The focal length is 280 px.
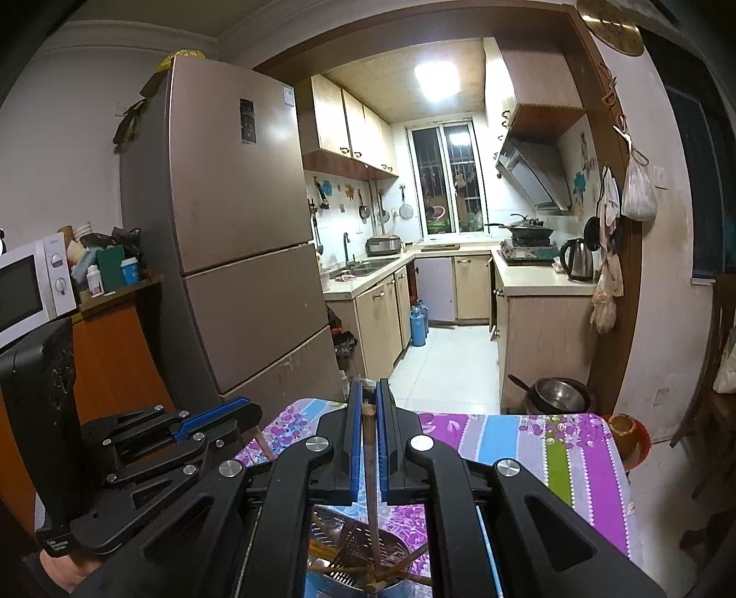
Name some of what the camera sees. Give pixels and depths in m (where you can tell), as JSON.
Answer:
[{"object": "tall fridge", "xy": [221, 221], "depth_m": 0.688}, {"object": "microwave", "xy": [32, 290]}]

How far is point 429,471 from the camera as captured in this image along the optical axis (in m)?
0.070

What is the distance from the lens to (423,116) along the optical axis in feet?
8.366

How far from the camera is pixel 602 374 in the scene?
3.288 ft

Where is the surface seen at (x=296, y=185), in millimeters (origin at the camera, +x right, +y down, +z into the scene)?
(-258, -476, 955)

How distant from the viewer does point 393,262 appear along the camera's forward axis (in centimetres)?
234.0

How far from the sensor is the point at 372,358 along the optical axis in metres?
1.763

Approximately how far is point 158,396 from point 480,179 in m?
3.321

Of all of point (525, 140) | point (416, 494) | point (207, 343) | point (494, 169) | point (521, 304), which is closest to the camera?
point (416, 494)

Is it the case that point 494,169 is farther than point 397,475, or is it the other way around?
point 494,169

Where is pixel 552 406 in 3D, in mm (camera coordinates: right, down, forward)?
(821, 411, 1007)

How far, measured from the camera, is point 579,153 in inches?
41.12

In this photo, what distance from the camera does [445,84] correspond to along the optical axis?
1.759 metres

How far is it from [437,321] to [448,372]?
0.944 metres

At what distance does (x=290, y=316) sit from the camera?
3.136 feet

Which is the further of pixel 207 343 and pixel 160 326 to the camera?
pixel 160 326

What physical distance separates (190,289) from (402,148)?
2978 millimetres

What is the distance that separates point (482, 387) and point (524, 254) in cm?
93.1
